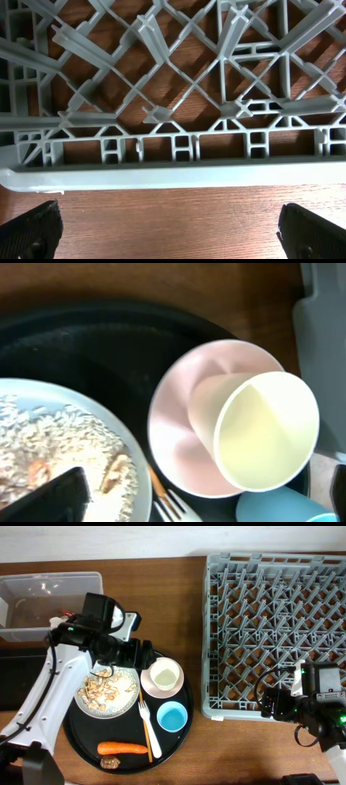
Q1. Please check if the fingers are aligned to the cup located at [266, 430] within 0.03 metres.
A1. no

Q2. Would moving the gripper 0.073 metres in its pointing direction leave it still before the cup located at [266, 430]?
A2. yes

